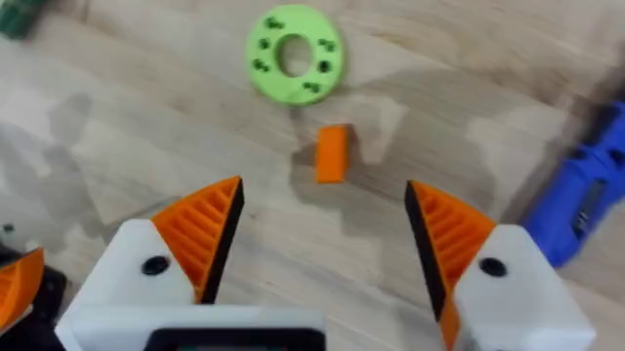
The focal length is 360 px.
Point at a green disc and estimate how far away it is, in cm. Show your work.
Location: (294, 19)
Edge pixels: (246, 54), (344, 54)
Size in the image = 344 − 246 = 98 px
Real size ≈ 8.9 cm
Distance = focal length × real size / size in the image = 360 × 8.9 / 98 = 32.7 cm
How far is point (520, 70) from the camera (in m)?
0.315
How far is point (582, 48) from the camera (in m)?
0.305
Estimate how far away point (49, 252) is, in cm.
42.2
